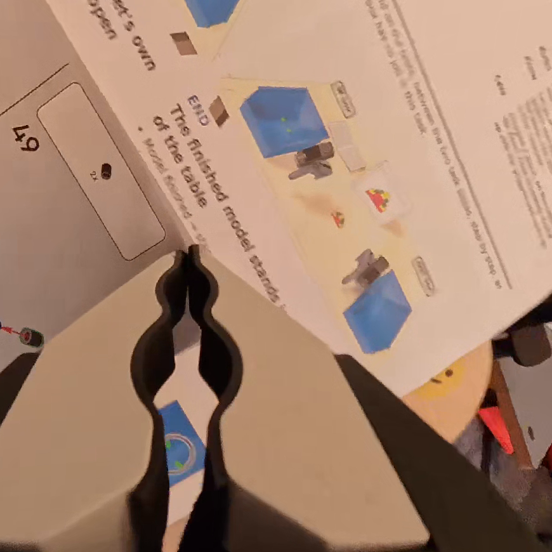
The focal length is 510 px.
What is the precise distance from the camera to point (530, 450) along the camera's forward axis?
53.81 inches

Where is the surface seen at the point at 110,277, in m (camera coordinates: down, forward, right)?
(0.001, 0.176, -0.060)

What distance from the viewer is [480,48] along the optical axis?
0.699 ft

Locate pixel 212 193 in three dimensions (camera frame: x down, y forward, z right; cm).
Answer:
(-2.9, 18.3, -2.5)

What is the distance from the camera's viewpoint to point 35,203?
165 mm

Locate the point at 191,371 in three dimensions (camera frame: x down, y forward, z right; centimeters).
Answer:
(3.7, 18.9, -3.3)

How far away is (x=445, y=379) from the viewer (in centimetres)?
22.3

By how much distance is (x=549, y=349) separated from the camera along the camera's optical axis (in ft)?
4.233

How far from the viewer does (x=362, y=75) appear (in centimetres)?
19.5

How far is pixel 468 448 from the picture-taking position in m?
2.792

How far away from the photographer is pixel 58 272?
0.558 feet

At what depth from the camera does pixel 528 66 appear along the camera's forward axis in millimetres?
225
